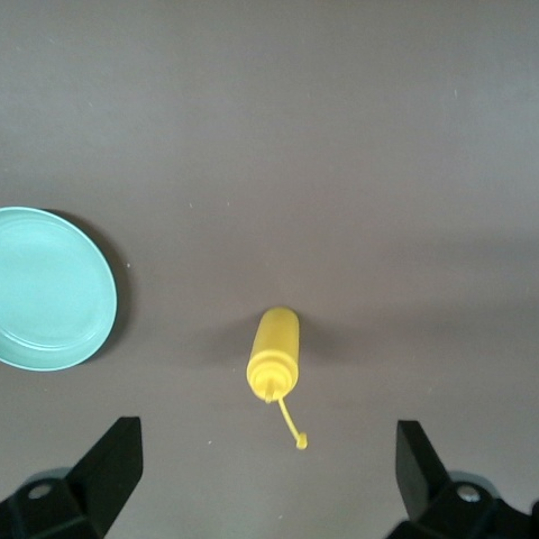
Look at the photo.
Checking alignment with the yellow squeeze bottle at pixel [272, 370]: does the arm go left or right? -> left
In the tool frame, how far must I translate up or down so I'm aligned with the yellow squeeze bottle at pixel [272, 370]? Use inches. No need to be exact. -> down by 2
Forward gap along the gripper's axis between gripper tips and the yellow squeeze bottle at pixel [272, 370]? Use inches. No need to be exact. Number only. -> 8
